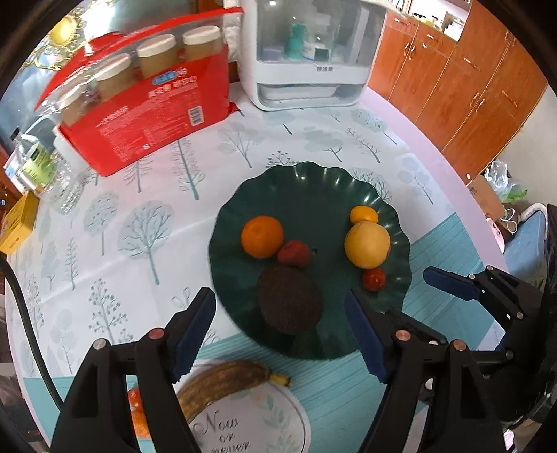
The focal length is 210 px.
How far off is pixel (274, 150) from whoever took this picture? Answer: Around 32.2 centimetres.
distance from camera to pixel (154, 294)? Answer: Around 22.5 centimetres.
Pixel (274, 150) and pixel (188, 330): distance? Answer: Around 30.1 centimetres.
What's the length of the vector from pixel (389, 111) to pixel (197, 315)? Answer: Around 56.7 centimetres.
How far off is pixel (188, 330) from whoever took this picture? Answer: Around 8.1 centimetres.
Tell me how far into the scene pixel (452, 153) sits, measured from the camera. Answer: Around 118.3 centimetres.
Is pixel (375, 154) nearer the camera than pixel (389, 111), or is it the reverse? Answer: Pixel (375, 154).
